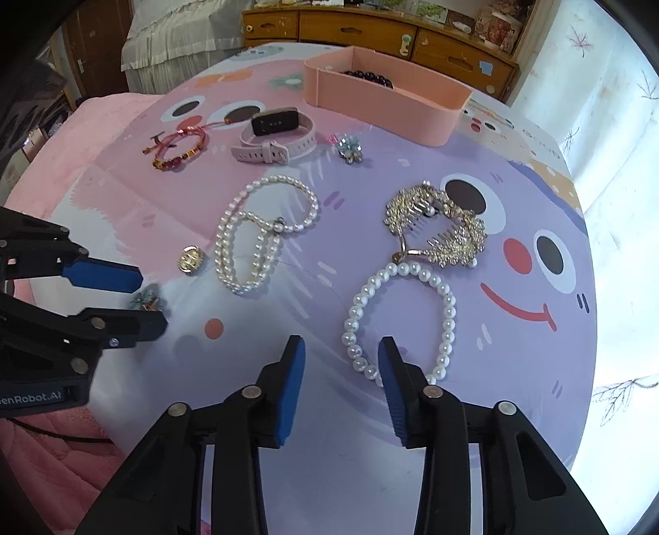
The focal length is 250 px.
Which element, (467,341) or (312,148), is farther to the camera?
(312,148)

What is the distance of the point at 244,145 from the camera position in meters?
0.178

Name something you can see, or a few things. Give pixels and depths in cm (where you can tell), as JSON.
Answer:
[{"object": "gold hair comb", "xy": [439, 229], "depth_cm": 17.3}, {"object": "pink blanket", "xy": [49, 452]}, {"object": "cartoon-print table cover", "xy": [536, 370], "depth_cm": 13.6}, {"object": "pink tray", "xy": [382, 103], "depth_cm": 19.4}, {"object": "round pearl bracelet", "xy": [402, 319]}]

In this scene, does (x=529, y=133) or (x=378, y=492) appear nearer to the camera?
(x=378, y=492)

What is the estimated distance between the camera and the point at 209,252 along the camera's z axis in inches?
6.08

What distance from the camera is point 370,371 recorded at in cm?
13.1

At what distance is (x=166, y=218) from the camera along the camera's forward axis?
16.4 centimetres

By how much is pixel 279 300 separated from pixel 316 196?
8.0cm

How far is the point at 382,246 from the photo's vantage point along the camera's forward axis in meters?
0.164

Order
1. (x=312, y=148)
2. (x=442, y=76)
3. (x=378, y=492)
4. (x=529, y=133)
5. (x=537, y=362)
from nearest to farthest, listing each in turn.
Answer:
(x=378, y=492)
(x=537, y=362)
(x=312, y=148)
(x=442, y=76)
(x=529, y=133)

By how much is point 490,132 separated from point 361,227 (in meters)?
0.262

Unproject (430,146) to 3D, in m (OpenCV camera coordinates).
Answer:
(0.089, -0.136, 0.215)

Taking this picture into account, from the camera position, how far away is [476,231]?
0.512 feet

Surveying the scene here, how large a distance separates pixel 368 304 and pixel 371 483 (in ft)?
0.351

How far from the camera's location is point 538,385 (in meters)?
0.131

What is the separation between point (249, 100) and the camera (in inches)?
9.40

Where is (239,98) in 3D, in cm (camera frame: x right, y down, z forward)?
(-13.0, -23.6, 24.1)

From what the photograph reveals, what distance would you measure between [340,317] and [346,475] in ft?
0.305
